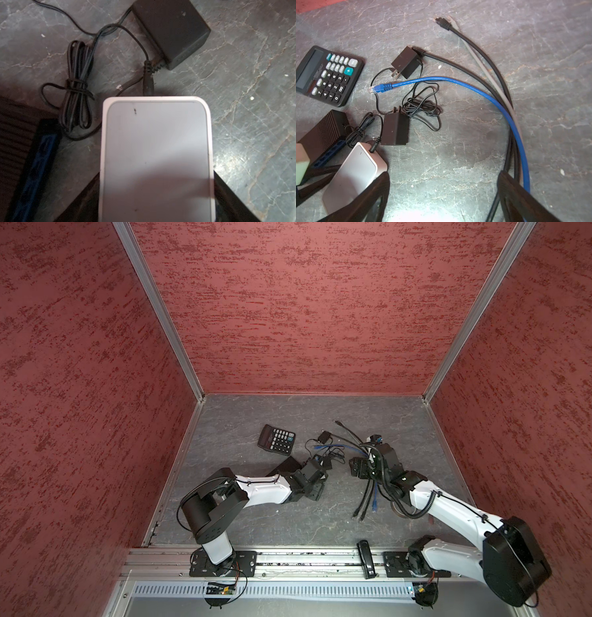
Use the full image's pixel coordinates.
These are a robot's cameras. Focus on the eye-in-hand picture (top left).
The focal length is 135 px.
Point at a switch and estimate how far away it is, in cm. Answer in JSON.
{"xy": [155, 159], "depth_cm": 8.4}
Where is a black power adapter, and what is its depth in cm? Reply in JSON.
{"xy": [172, 22], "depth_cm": 9.2}
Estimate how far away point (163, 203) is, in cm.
8.1
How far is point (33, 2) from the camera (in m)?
0.120
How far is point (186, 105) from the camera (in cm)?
8.7
